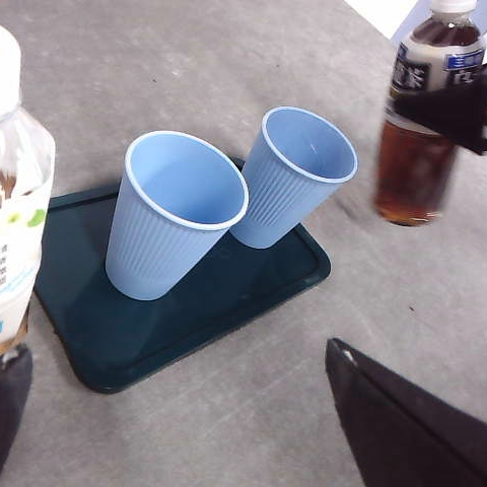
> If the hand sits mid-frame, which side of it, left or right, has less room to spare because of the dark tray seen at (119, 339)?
Left.
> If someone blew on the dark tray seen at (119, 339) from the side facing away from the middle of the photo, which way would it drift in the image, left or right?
Right.
